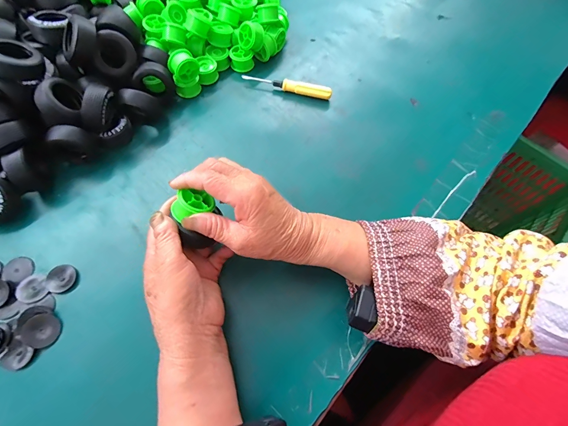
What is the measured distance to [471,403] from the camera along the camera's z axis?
0.206 m

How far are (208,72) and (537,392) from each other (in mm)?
455

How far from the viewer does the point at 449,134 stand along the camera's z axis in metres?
0.407

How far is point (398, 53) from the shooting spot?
1.560 feet

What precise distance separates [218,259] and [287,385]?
0.140 m

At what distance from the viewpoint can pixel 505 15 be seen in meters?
0.515

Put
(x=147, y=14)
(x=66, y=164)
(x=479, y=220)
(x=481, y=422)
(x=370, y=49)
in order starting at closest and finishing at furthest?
1. (x=481, y=422)
2. (x=66, y=164)
3. (x=147, y=14)
4. (x=370, y=49)
5. (x=479, y=220)

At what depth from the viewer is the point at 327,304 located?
13.93 inches

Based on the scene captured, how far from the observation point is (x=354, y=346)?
28.3cm

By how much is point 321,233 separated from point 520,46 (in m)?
0.508

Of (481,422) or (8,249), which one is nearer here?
(481,422)

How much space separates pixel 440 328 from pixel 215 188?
0.702ft

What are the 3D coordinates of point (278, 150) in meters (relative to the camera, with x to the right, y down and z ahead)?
(-0.007, -0.080, 0.384)

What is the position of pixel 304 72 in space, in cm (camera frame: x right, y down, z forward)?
(3.1, -20.7, 44.4)

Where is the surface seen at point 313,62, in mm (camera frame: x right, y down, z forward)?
(45, -228, 457)

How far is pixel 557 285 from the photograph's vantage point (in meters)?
0.209

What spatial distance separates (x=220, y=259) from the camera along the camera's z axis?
29.9cm

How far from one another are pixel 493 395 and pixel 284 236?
177mm

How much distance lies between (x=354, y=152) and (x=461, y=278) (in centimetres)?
19.5

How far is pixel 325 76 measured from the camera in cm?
44.4

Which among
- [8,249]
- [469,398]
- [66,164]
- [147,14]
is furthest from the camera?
[147,14]

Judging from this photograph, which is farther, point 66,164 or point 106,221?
point 66,164

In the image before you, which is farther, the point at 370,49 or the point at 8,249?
the point at 370,49
